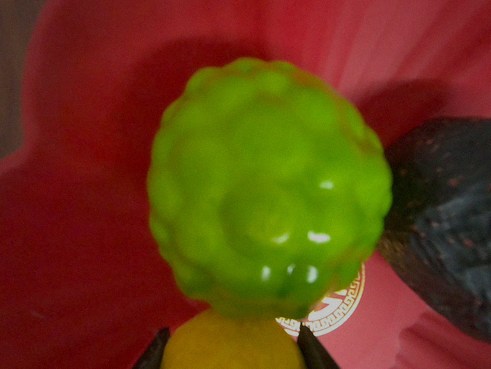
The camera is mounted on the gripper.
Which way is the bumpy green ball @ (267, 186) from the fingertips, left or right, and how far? Right 0.8 centimetres.
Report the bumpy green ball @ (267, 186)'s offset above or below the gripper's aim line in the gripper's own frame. Up 6.7 centimetres.
